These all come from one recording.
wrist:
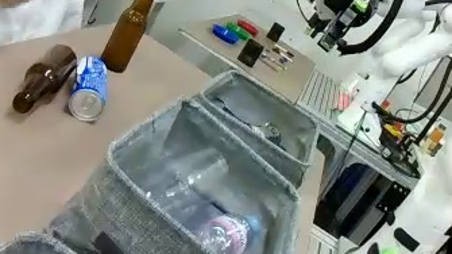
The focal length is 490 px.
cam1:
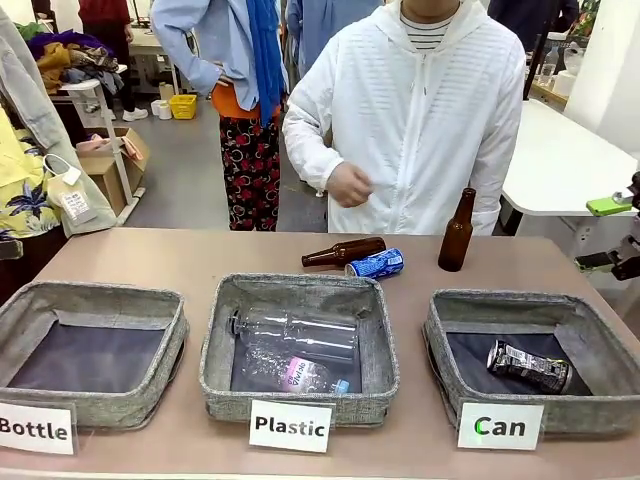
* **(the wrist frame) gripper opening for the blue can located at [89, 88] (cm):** 5.2
